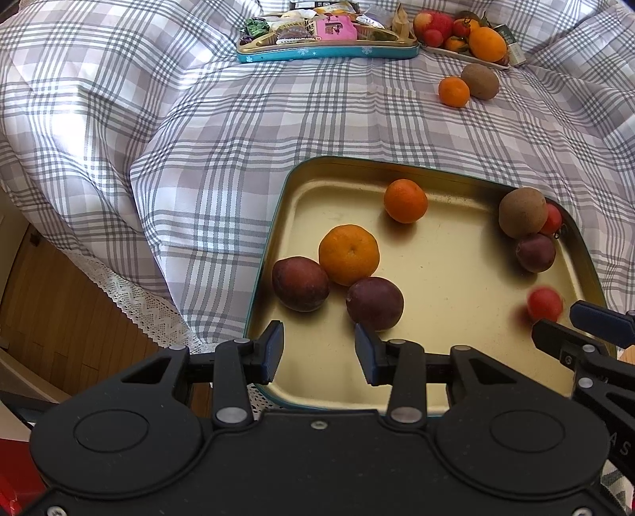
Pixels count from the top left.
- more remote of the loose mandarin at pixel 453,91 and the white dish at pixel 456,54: The white dish
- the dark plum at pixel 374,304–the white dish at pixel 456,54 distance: 19.1 inches
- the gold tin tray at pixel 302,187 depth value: 10.6 inches
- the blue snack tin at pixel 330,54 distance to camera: 15.0 inches
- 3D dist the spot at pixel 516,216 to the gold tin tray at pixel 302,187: 8.1 inches
